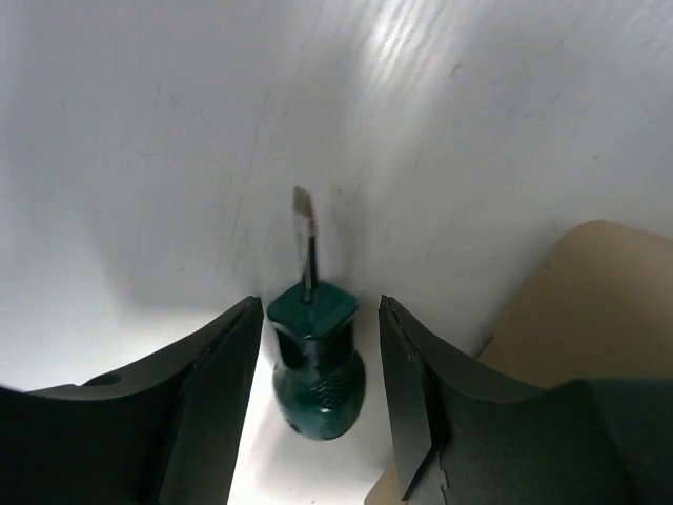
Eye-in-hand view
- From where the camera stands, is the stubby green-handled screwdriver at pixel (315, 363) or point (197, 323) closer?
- The stubby green-handled screwdriver at pixel (315, 363)
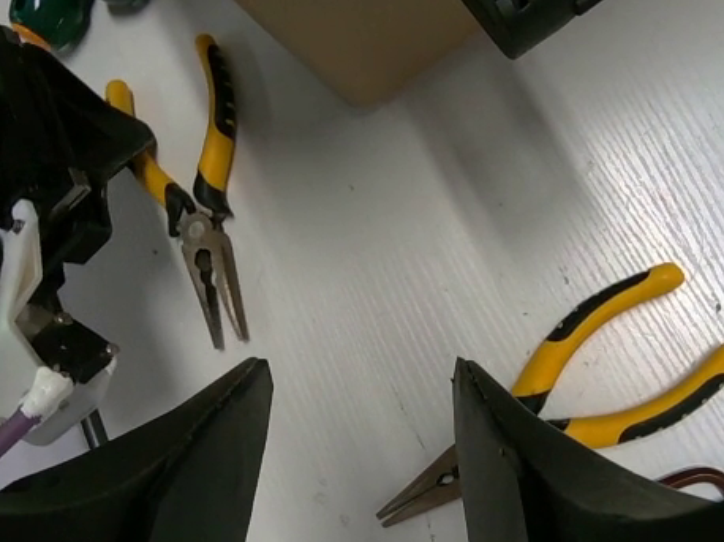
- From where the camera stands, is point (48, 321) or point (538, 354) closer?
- Point (48, 321)
